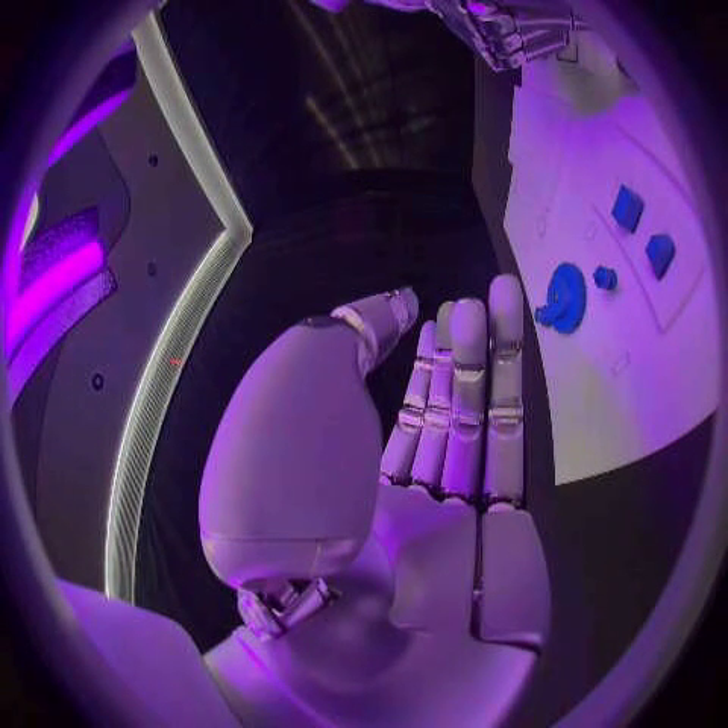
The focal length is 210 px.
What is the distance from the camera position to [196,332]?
42.01 inches

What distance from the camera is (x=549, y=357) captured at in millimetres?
195

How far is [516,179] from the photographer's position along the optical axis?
0.775 feet

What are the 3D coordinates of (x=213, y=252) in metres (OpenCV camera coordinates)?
(-1.195, -0.695, 1.245)

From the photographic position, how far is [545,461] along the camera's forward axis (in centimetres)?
19.6

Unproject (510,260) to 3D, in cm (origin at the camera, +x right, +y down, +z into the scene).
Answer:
(28.2, -16.4, 32.7)

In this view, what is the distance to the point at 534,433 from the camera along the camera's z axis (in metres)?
0.235

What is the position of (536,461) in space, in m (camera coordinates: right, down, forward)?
(0.239, 0.111, 0.218)

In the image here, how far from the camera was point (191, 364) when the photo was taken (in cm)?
102.4

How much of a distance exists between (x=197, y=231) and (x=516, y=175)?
74.52 inches

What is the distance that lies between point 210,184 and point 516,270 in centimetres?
223.1

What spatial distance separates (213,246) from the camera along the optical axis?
1.256 metres

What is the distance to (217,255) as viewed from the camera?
4.199ft

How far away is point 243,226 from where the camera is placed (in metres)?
1.587

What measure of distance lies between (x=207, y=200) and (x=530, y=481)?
88.92 inches
